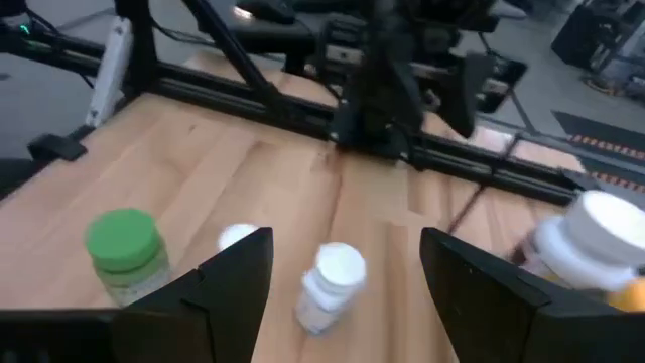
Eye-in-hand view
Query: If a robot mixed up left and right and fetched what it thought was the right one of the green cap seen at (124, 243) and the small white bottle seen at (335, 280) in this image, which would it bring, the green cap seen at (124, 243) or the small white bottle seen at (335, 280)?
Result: the green cap
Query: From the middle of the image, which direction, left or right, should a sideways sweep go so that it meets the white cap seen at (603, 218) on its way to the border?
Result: right
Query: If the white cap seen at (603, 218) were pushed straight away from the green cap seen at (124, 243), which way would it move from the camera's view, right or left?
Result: right
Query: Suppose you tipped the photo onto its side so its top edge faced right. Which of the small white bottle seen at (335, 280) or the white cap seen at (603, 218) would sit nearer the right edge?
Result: the white cap
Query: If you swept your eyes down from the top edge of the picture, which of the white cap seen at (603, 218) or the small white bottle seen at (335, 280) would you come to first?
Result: the white cap
